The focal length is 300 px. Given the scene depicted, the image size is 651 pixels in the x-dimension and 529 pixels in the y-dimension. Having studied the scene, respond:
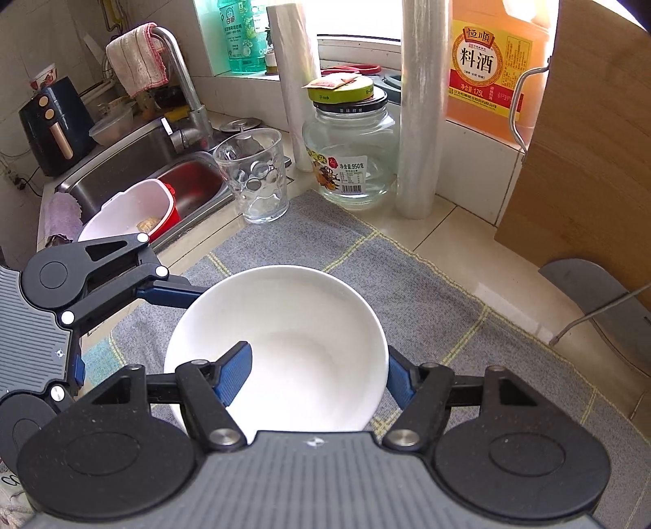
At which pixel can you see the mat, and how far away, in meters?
(427, 301), 0.271 meters

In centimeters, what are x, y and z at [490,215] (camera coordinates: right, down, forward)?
(21.5, -7.5, 32.1)

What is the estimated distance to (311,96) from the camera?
0.285m

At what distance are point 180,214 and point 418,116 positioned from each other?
0.364m

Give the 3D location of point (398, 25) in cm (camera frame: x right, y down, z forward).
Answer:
(13.8, -40.9, 35.5)

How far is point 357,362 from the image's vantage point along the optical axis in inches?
5.05

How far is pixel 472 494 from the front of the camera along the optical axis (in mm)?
37

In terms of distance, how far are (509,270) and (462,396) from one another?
269 millimetres

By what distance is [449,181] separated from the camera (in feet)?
1.120

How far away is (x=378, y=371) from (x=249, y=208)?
285 millimetres

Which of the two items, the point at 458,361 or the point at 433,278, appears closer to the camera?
the point at 458,361

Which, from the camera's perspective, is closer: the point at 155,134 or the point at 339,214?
the point at 339,214

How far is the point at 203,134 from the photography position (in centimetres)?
52.0

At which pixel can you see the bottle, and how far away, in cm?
[488, 61], 20.7 cm

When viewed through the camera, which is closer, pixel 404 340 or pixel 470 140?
pixel 404 340

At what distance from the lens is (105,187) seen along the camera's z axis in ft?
2.373

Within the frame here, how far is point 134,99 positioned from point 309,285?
1103 mm

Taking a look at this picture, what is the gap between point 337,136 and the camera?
0.975ft

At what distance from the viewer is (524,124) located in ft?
0.751
